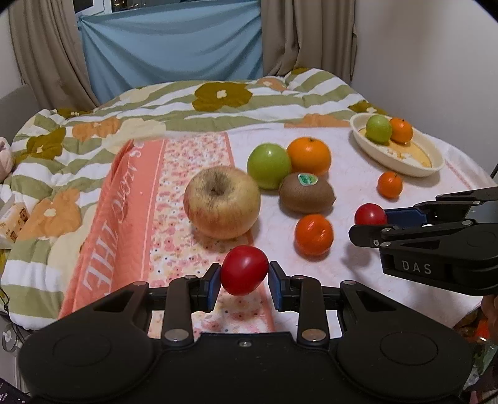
### When rendering a z-buffer whose values increase with distance from the camera, which has the larger value, the small green fruit at 378,129 or the mandarin at 313,233?
the small green fruit

### Looking from the camera, where would a wedge on the stickered kiwi stop it from drifting sideways into the small orange at 401,130, right or left?
right

### Sorting detections by x ascending, would the dish at 414,166 come after or before an object sitting exactly at the image centre?
after

### If the robot turned its wrist camera as little as possible so that the small orange at 401,130 ended up dead centre, would it turn left or right?
right

### Moving the center of a region of interest from the stickered kiwi over to the big yellow apple at 222,201, is the horizontal move to the left or right?
left

